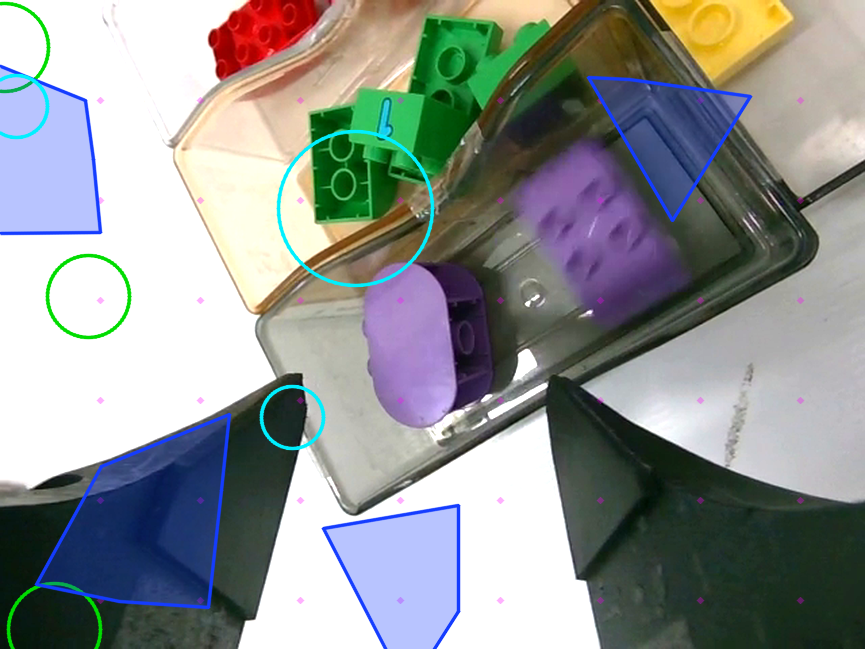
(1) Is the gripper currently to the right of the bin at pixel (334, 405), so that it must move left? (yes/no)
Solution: yes
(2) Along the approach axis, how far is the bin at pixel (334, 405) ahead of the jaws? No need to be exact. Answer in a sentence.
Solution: To be level with the bin at pixel (334, 405), the gripper must still advance 22 mm.
